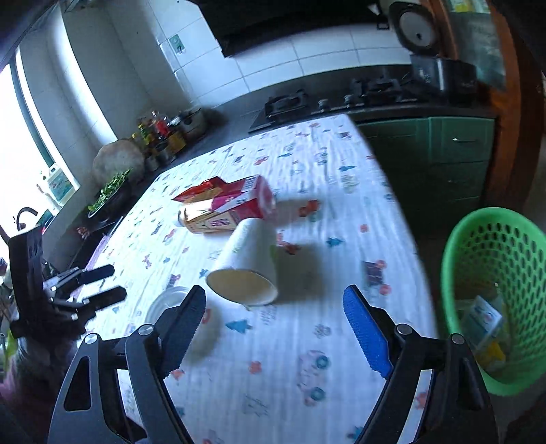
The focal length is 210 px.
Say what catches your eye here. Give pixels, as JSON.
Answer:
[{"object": "green mesh basket", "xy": [495, 273]}, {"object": "lid", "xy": [167, 302]}]

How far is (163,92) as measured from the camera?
1005mm

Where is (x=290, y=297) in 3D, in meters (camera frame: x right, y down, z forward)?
(0.020, 0.069, 0.216)

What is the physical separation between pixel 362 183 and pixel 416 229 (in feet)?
2.820

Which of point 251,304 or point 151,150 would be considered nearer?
point 251,304

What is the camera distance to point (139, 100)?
37.09 inches

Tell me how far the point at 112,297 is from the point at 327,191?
1.060 feet

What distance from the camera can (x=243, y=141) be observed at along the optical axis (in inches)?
25.56

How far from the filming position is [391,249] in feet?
0.684

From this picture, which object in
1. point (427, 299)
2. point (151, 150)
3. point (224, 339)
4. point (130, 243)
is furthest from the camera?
point (151, 150)

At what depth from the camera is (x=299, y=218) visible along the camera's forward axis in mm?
295

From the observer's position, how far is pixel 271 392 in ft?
0.493

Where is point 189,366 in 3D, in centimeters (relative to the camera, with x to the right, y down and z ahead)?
(-9.4, 15.2, 19.1)

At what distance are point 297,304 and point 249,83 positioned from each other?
1.204 m

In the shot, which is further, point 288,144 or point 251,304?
point 288,144

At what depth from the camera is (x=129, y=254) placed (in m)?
0.421

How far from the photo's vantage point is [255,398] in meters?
0.149

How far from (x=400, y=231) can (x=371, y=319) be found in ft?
0.599
